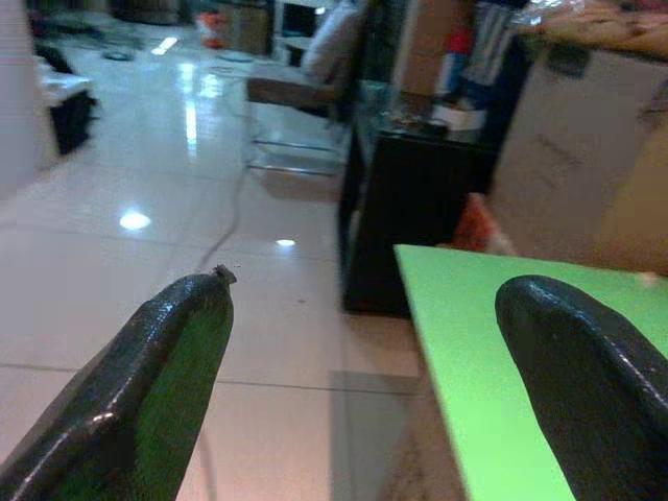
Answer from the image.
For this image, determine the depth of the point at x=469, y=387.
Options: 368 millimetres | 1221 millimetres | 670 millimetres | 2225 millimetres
368 millimetres
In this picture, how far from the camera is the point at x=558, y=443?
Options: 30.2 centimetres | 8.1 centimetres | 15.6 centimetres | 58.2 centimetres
8.1 centimetres
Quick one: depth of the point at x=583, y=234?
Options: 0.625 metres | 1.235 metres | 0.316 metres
0.625 metres
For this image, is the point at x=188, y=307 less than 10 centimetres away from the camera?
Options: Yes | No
Yes
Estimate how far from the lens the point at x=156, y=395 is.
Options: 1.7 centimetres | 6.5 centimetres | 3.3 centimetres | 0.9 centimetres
6.5 centimetres
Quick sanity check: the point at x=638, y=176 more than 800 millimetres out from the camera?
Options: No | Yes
No
